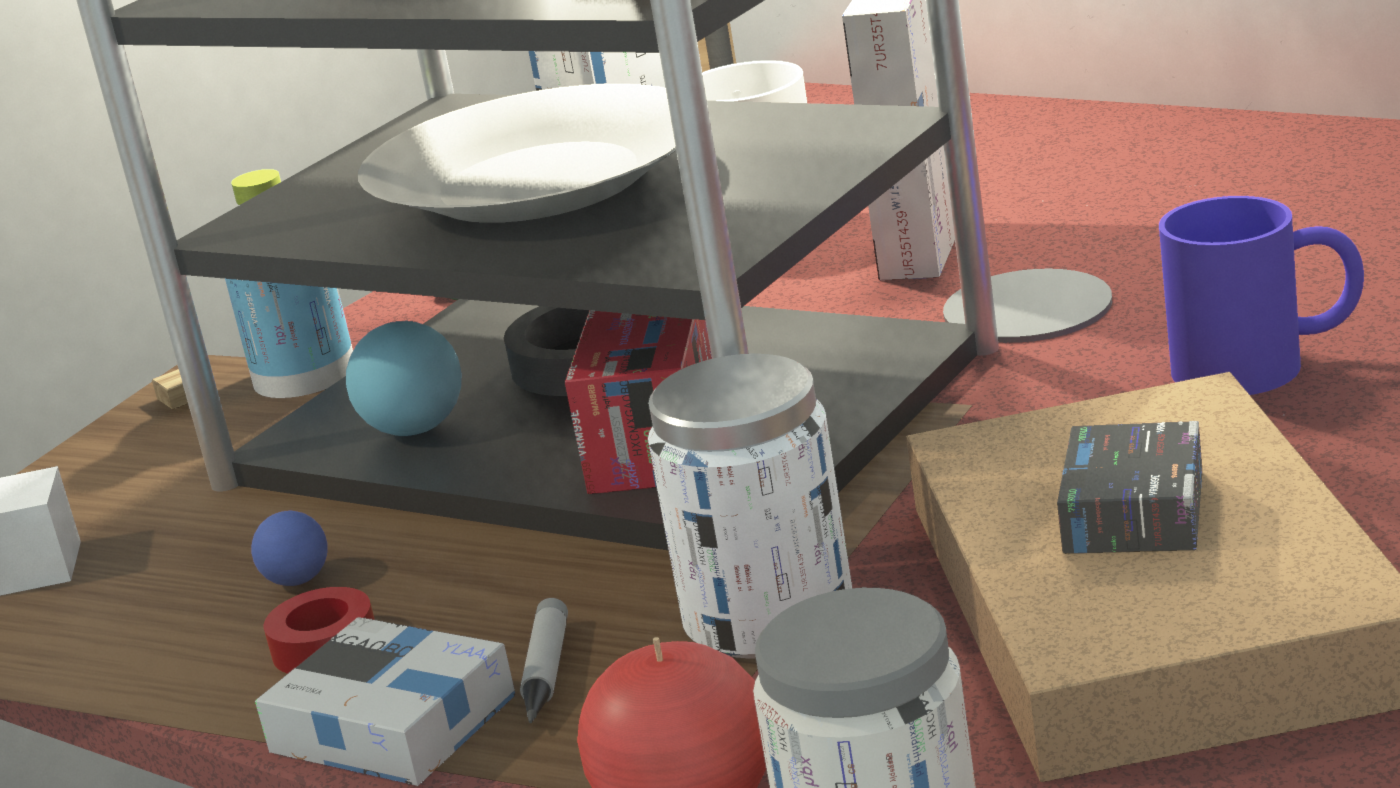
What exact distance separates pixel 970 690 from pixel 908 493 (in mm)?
198

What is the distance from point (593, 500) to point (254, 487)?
0.776 feet

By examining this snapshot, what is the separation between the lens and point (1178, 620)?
0.974 meters

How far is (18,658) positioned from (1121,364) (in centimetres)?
62.5

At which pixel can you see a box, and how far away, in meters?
[901,79], 1.423 meters

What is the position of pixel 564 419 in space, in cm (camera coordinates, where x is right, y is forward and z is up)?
(-7.8, 133.0, -1.5)

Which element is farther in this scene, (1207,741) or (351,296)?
(351,296)

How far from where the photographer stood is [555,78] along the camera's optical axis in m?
1.551

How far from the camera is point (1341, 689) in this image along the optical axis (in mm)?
959

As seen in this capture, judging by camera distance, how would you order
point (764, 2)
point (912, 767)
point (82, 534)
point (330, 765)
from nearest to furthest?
point (912, 767) < point (330, 765) < point (82, 534) < point (764, 2)

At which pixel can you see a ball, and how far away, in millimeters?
[289, 548], 1206 millimeters

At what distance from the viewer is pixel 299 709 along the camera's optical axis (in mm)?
1053

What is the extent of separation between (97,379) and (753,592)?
0.800m

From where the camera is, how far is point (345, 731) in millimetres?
1042

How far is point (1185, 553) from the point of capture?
1023 millimetres

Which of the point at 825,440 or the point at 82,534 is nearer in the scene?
the point at 825,440

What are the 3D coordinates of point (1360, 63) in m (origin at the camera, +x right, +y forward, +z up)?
(0.458, 1.602, 0.229)

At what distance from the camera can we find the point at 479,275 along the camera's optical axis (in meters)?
1.182

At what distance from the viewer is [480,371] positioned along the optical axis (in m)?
1.415
